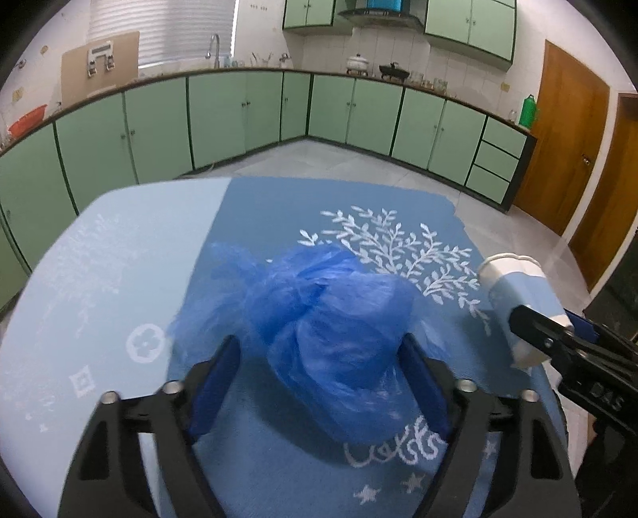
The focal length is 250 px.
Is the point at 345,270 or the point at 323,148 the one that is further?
the point at 323,148

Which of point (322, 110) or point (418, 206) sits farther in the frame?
point (322, 110)

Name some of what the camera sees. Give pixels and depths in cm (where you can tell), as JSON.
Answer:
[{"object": "cup", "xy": [518, 287], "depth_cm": 12.3}, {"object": "crumpled blue plastic bag", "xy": [339, 319], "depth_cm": 9.0}, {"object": "wooden door", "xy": [566, 132]}]

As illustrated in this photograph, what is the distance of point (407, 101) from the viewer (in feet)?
5.174

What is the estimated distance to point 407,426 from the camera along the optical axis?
115mm

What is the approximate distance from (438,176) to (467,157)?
0.326 metres

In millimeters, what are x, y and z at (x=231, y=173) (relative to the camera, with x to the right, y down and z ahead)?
(-607, -673, 1525)

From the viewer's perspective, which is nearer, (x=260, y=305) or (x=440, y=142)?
(x=260, y=305)

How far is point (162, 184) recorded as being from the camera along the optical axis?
0.295 meters

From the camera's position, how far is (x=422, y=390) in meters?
0.079

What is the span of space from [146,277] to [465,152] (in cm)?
216.1

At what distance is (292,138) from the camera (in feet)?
7.082

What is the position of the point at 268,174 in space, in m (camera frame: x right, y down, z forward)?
(-0.347, -0.655, 1.541)

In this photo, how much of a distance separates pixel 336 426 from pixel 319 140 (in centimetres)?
260.1

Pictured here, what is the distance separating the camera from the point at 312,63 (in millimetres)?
2145

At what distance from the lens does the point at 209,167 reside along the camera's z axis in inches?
61.34

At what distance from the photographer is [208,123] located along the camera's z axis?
1326mm

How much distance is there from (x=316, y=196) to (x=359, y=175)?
152.5cm
